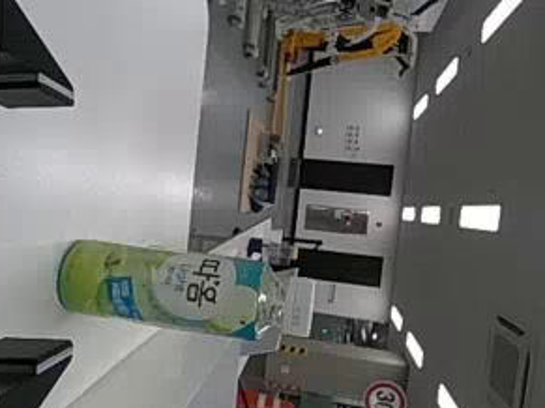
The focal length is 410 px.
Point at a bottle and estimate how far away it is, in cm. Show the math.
Pixel: (206, 294)
Edges: (167, 325), (178, 253)
Apparent span = √((178 − 167)² + (325 − 253)²) = 73 px
Physical span ≈ 5.0 cm
Distance = focal length × physical span ÷ apparent span = 410 × 5.0 ÷ 73 = 28.1 cm
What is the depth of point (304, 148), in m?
11.318
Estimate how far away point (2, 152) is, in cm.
25.1
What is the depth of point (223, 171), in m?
4.060
